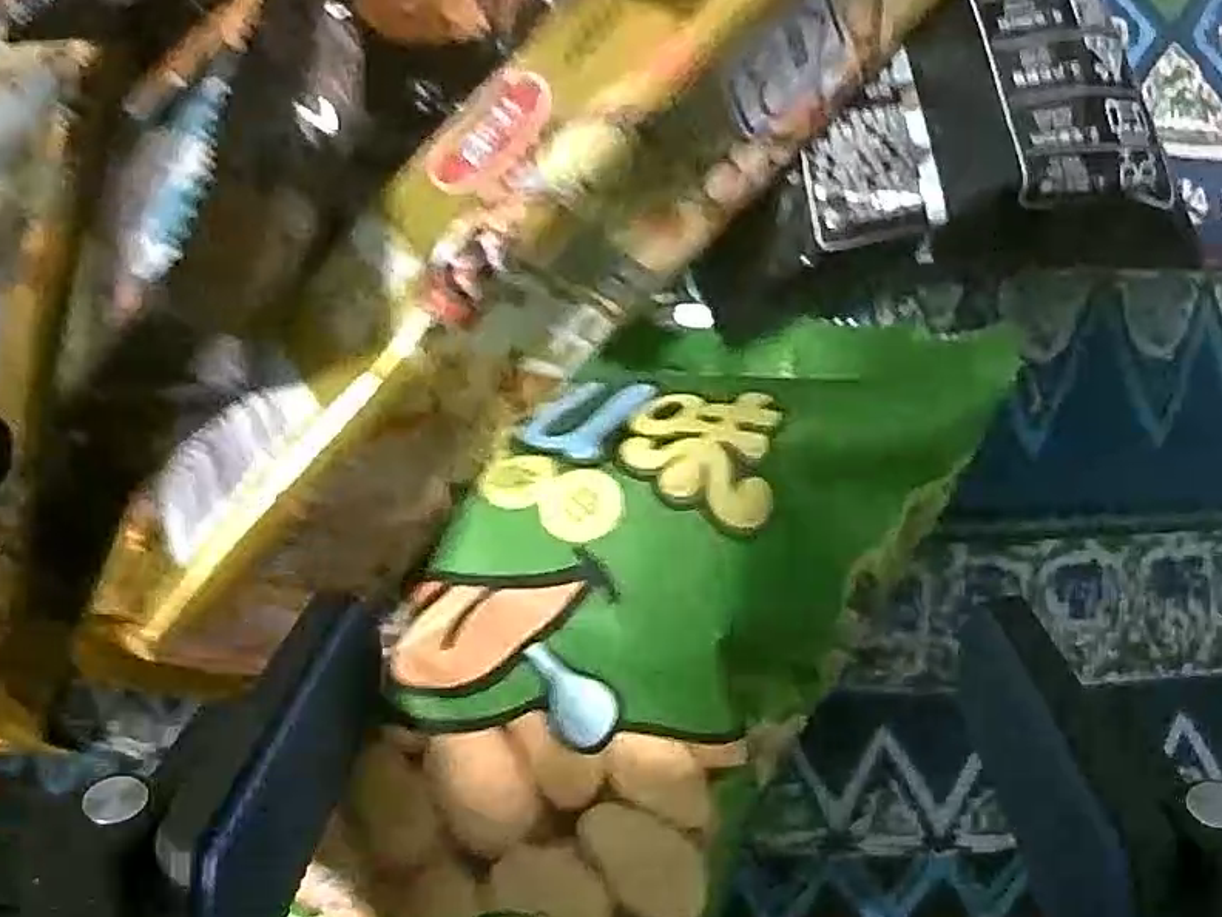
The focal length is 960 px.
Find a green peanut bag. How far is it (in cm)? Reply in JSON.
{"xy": [690, 571], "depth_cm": 11.0}
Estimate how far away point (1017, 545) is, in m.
0.16
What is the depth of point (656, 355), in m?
0.16
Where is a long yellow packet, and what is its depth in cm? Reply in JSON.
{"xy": [707, 50], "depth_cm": 12.5}
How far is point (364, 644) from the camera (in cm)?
10.3
